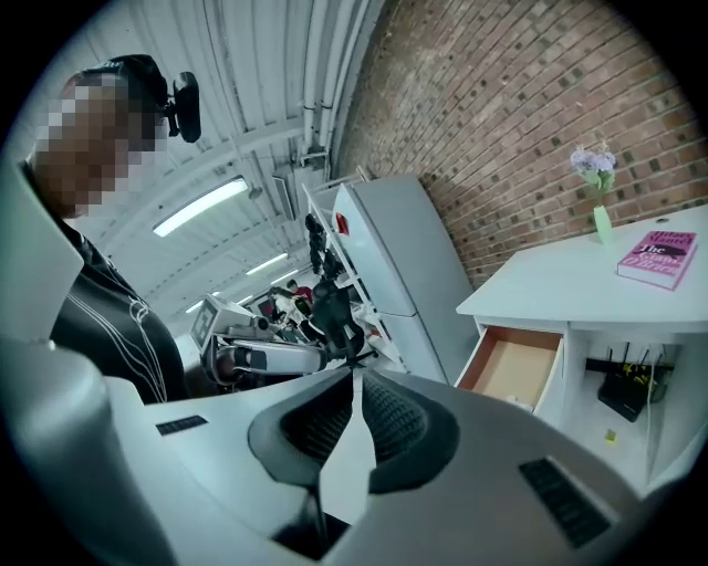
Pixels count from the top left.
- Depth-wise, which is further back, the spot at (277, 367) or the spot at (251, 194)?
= spot at (251, 194)
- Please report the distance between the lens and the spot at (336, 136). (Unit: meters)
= 1.71
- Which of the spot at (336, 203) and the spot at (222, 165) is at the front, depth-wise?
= spot at (336, 203)
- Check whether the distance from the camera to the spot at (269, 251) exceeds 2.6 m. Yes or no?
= Yes
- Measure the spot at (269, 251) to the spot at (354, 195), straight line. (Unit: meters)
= 4.03
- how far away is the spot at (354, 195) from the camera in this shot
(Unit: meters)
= 0.92
